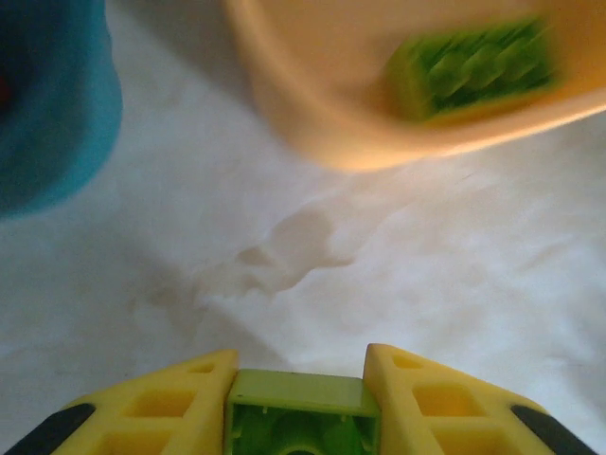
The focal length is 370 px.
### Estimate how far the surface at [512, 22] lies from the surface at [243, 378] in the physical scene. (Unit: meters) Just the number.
0.168

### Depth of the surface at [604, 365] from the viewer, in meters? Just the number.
0.165

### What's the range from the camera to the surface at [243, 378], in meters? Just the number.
0.082

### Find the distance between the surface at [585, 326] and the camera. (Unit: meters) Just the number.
0.166

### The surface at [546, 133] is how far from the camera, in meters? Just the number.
0.176

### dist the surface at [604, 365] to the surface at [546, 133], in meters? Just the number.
0.109

